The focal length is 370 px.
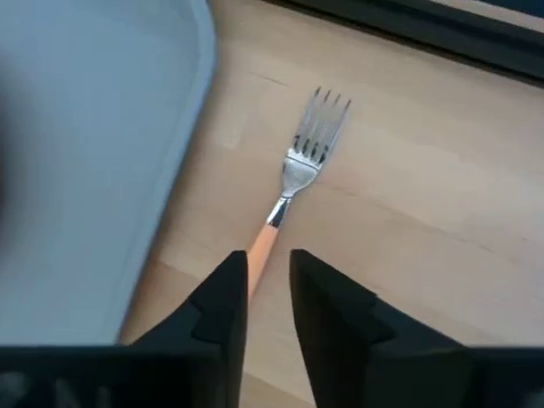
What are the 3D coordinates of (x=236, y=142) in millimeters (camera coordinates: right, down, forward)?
(-25, -42, 249)

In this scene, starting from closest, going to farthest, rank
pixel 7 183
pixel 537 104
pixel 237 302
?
pixel 237 302
pixel 537 104
pixel 7 183

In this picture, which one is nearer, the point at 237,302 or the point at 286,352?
the point at 237,302

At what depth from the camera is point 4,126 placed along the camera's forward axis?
0.881 feet

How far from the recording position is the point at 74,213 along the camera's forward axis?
0.869 feet

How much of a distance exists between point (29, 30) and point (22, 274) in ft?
0.62

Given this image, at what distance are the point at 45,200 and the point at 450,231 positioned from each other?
0.28 m

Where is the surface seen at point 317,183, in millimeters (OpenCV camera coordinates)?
(29, -13, 244)

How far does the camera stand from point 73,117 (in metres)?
0.26

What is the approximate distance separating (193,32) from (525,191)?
23.0 cm

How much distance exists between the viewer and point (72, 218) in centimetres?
26.5

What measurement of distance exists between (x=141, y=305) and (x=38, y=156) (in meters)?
0.14

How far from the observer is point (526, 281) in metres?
0.23

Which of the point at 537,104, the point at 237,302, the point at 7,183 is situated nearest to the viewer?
the point at 237,302

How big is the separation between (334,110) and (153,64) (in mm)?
129

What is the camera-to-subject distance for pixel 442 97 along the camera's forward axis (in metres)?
0.23

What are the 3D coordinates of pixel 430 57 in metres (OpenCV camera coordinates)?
(0.095, -0.089, 0.233)

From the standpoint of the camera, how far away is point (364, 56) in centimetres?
23.7

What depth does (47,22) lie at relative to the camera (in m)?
0.26

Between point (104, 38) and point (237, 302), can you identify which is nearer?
point (237, 302)

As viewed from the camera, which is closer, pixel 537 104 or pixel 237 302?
pixel 237 302

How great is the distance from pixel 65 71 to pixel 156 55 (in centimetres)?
7.3

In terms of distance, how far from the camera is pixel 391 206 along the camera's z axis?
0.785 feet
